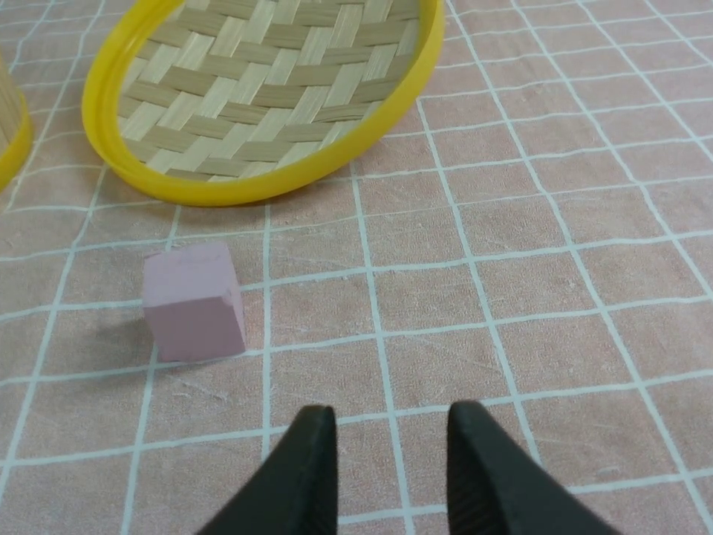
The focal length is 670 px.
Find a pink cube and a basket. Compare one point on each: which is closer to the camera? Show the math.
Pink cube: pixel (190, 283), depth ≈ 26.8 cm
Basket: pixel (246, 91), depth ≈ 42.2 cm
Depths: 26.8 < 42.2
Answer: pink cube
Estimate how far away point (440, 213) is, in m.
0.343
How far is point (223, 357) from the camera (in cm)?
28.5
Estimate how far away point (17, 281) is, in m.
0.330
